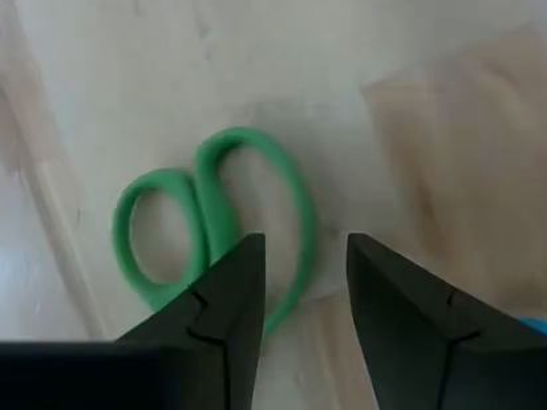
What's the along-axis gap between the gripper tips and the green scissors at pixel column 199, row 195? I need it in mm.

Around 13 millimeters forward.

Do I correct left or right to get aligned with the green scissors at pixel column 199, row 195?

Should be left.

